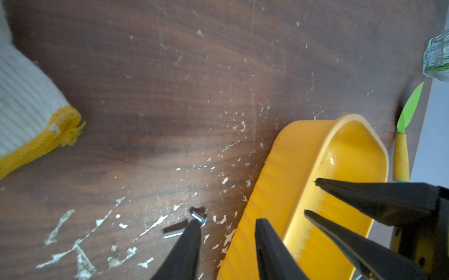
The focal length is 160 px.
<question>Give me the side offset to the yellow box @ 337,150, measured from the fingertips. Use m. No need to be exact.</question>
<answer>From here, 0.16 meters to the right.</answer>
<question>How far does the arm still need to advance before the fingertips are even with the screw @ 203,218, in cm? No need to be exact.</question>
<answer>4 centimeters from the fingertips.</answer>
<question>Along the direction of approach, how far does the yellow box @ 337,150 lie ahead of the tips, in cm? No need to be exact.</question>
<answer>13 centimeters from the fingertips.</answer>
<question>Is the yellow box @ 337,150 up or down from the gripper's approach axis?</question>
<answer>The gripper should go down.</answer>
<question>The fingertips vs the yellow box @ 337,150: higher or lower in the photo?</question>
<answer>In the photo, the fingertips appear lower than the yellow box @ 337,150.</answer>
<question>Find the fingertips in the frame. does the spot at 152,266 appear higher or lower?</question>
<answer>The spot at 152,266 is lower in the frame.</answer>
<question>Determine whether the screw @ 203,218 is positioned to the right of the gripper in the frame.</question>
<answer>No.</answer>
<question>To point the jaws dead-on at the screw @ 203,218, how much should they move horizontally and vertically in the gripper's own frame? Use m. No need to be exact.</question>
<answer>It's 0.02 meters to the left and 0.05 meters down in the gripper's frame.</answer>
